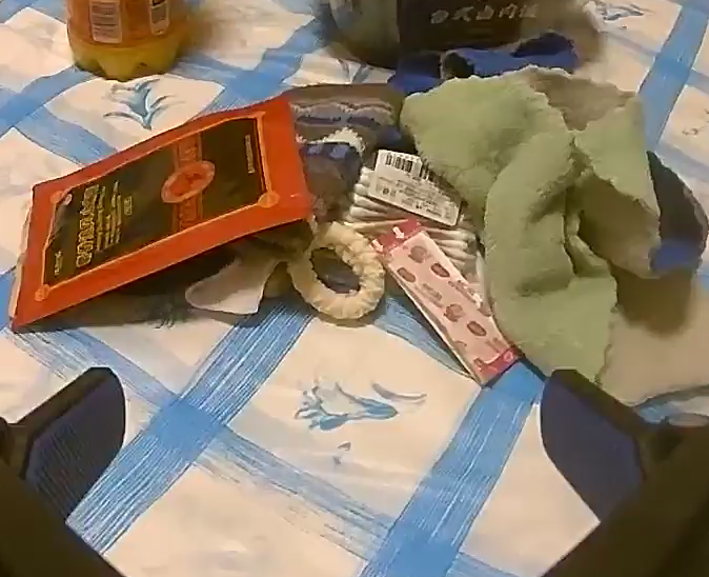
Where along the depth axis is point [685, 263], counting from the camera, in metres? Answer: 0.352 m.
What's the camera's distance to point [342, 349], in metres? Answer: 0.383 m.
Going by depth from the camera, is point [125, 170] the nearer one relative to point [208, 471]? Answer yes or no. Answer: No.
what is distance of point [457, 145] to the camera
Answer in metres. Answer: 0.401 m.
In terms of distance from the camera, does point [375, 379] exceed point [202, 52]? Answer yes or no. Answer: No.
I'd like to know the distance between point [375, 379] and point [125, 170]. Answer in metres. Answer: 0.179 m.
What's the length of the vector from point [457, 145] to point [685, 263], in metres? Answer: 0.132 m.
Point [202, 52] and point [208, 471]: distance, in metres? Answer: 0.320 m.
